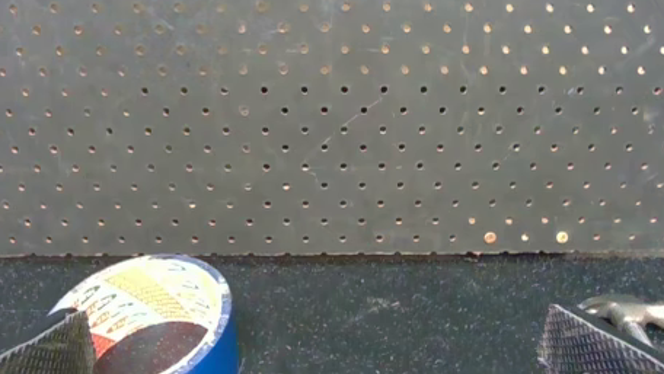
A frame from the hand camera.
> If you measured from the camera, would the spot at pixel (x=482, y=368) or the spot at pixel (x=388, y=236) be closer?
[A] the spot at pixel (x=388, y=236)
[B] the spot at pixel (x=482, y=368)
[B] the spot at pixel (x=482, y=368)
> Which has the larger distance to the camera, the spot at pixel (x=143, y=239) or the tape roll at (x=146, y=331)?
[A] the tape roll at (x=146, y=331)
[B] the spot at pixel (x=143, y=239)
[B] the spot at pixel (x=143, y=239)
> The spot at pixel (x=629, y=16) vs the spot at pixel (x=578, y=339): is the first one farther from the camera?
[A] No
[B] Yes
[B] Yes
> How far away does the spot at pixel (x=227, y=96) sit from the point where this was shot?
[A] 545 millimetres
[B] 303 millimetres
[B] 303 millimetres
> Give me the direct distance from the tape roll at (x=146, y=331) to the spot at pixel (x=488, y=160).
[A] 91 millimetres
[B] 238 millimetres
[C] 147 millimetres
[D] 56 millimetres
[B] 238 millimetres
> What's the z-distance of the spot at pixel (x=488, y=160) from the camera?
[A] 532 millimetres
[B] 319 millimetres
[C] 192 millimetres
[B] 319 millimetres
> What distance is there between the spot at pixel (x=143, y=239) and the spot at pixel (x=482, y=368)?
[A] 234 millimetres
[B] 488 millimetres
[A] 234 millimetres
